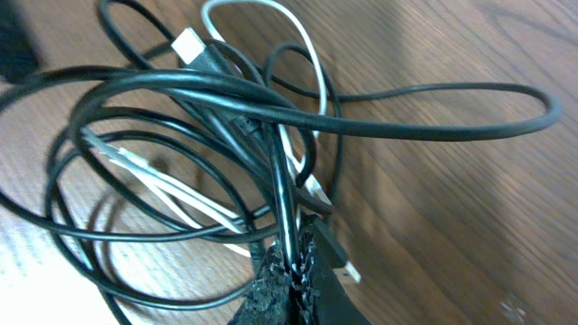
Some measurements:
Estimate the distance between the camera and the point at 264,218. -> 7.7 inches
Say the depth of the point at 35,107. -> 8.0 inches
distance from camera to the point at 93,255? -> 7.0 inches
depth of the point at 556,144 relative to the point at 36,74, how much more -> 6.1 inches
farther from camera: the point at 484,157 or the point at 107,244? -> the point at 484,157
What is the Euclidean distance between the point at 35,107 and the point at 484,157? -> 12.6 inches
